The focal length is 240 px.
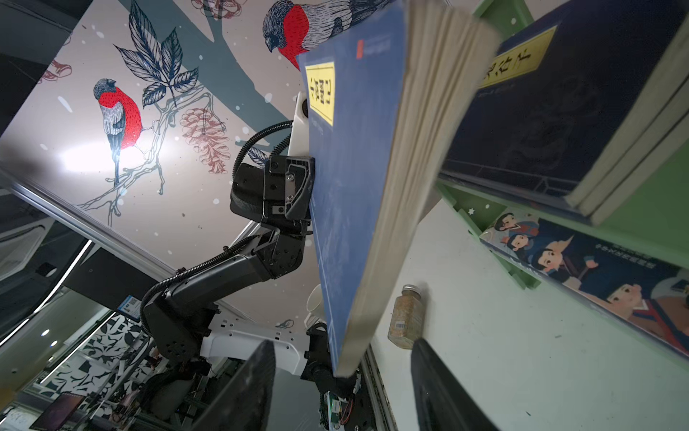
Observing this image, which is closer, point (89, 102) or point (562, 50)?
point (562, 50)

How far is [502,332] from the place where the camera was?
0.384 metres

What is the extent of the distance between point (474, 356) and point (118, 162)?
909mm

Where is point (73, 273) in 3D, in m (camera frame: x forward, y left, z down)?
(0.715, 0.798, 0.171)

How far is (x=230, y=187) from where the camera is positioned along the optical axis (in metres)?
0.700

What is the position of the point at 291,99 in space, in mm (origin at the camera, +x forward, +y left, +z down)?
(665, 141, -288)

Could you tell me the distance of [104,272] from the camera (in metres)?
0.748

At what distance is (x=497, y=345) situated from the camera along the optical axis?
0.379m

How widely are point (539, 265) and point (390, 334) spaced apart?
0.309m

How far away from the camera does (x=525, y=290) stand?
39.7 cm

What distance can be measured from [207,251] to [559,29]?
2.739ft

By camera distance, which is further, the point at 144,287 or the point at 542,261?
the point at 144,287

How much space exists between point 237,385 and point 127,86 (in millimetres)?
804

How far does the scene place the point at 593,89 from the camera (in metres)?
0.134

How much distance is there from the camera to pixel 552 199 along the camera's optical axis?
0.430 feet

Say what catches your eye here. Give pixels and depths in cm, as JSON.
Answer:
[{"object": "cartoon-cover book", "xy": [596, 268], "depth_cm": 22.0}]

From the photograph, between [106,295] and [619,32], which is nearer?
[619,32]

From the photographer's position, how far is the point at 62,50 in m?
0.559
